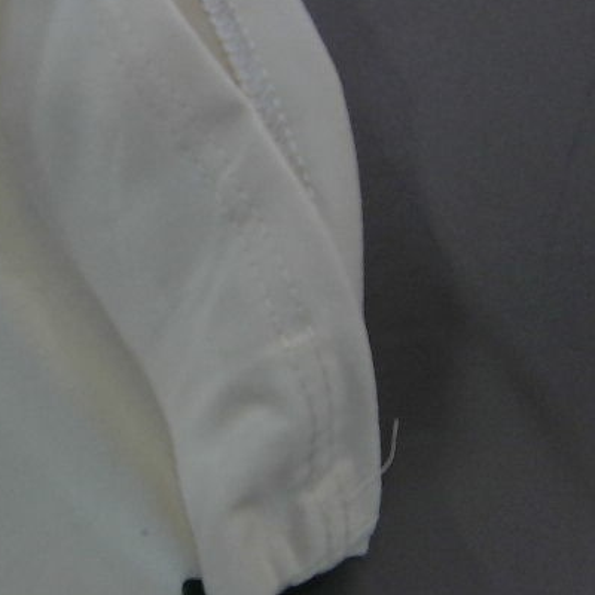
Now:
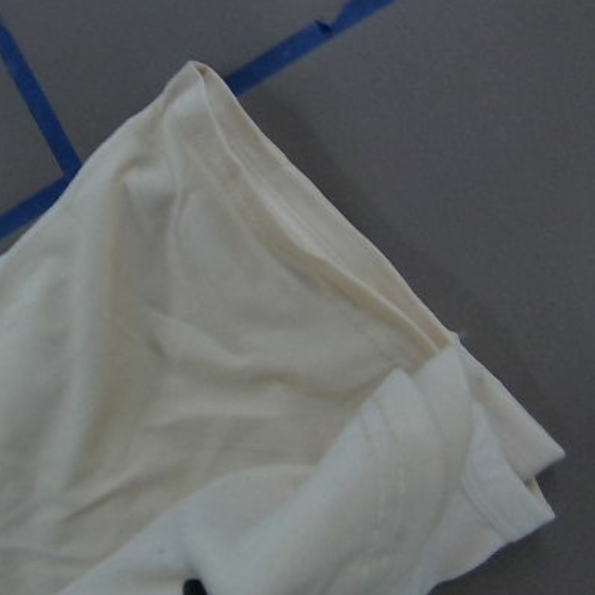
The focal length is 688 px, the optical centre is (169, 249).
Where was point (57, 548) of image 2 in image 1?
out of view
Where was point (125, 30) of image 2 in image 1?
out of view
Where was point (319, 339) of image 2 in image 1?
out of view
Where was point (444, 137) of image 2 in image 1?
out of view
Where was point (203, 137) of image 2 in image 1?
out of view
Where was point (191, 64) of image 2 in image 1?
out of view
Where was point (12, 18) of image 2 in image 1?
out of view
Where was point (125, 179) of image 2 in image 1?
out of view
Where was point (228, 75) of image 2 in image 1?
out of view
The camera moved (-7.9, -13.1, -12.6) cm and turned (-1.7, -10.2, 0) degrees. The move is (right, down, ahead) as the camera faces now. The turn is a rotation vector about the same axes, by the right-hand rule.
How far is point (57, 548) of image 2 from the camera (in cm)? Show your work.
Match in image 1: out of view, so can't triangulate
Depth by eye ~ 31.3 cm
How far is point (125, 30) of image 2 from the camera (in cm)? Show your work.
Match in image 1: out of view, so can't triangulate
Depth by eye ~ 31.2 cm
